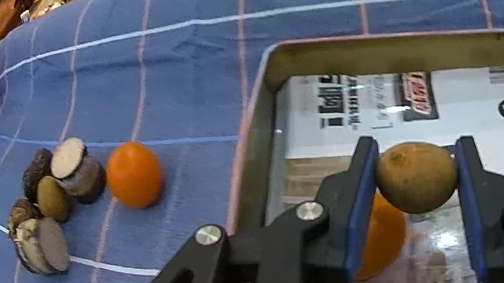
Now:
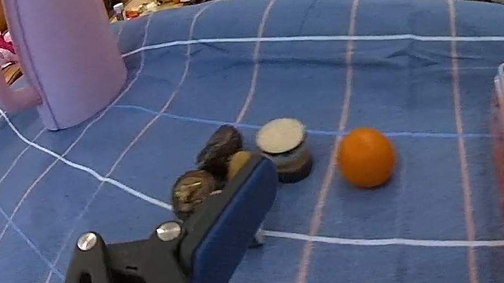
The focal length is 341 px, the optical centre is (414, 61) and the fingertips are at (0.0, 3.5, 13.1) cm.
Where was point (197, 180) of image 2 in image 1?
[20, 210]
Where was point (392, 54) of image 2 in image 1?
[178, 45]
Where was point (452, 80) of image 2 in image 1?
[239, 67]
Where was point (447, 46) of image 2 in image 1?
[234, 27]
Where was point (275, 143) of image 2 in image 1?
[63, 166]
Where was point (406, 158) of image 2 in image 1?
[181, 170]
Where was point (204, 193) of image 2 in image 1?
[21, 224]
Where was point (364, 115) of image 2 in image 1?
[156, 120]
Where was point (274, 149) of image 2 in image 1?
[61, 174]
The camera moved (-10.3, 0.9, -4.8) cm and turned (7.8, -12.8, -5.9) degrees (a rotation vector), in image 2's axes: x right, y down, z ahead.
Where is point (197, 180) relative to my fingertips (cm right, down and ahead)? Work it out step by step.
Match in image 1: (20, 210)
Lens distortion: too large to triangulate
Depth ≈ 16.9 cm
Right of the camera ≈ -13.3 cm
Down from the camera ≈ 7.3 cm
Offset = (right, down, depth) - fingertips = (-13.3, 7.3, 16.9) - (0.0, 3.5, 13.1) = (-13.3, 3.8, 3.8) cm
Between the fingers? no
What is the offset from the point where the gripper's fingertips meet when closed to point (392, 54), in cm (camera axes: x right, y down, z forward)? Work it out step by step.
Match in image 1: (178, 45)
Lens distortion: too large to triangulate
Depth ≈ 28.7 cm
Right of the camera = (x - centre x) * depth / focal length = (392 - 414) * 28.7 / 341 = -1.9 cm
Down from the camera = (y - centre y) * depth / focal length = (54 - 61) * 28.7 / 341 = -0.6 cm
Offset = (right, down, depth) - fingertips = (-1.9, -0.6, 28.7) - (0.0, 3.5, 13.1) = (-1.9, -4.1, 15.6) cm
Between the fingers? no
